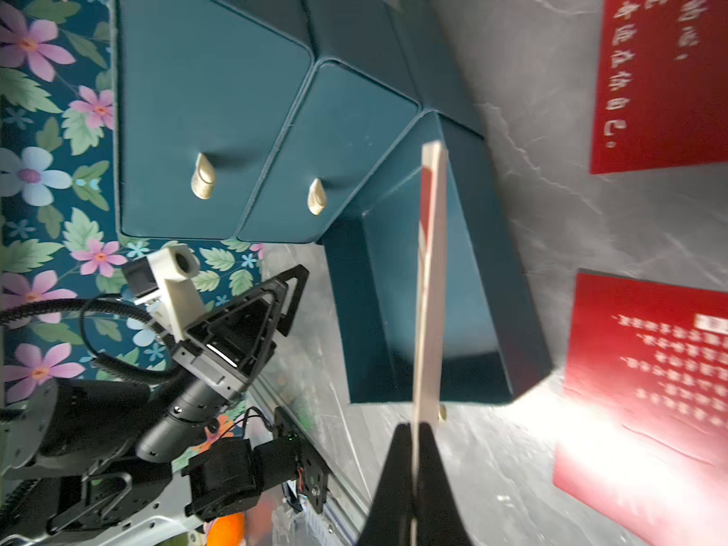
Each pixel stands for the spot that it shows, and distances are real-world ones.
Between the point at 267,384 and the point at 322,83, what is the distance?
654mm

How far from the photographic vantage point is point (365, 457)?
391mm

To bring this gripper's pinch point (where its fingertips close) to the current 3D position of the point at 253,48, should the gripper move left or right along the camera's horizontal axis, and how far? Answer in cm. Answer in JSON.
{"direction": "left", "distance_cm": 6.3}

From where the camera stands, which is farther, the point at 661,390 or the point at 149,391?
the point at 149,391

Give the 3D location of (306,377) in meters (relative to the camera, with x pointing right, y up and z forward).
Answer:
(-0.094, -0.166, 0.538)

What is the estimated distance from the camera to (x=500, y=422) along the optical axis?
0.774 ft

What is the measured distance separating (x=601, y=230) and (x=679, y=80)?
0.271ft

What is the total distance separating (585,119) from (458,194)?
3.85 inches

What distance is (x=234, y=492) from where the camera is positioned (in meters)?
0.451

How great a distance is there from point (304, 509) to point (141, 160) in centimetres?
54.3

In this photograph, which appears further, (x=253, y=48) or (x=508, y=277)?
(x=508, y=277)

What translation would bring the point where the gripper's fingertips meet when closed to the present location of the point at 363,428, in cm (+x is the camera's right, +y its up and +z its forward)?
(-1.0, -13.6, 30.0)

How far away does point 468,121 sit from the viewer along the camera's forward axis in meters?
0.231

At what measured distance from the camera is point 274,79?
164 mm

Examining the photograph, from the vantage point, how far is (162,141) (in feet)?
0.612

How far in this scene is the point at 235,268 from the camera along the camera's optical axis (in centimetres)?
80.8

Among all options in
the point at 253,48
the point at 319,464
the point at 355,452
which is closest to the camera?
the point at 253,48

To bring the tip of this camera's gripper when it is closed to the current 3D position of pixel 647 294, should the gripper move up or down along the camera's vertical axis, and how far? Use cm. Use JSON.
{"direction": "up", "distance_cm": 3.8}

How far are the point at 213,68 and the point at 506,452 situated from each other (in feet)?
0.985

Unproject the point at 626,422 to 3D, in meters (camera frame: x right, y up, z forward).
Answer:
(0.158, -0.084, 0.167)

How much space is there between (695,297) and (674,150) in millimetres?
76

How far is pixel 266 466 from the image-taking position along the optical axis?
0.501 meters

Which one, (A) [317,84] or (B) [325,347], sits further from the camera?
(B) [325,347]

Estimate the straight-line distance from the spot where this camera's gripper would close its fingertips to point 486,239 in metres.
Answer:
0.142

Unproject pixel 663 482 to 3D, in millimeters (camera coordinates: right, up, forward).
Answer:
(168, -110, 154)

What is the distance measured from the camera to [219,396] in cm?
28.8

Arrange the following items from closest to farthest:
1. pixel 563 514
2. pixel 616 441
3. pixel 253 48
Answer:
1. pixel 253 48
2. pixel 616 441
3. pixel 563 514
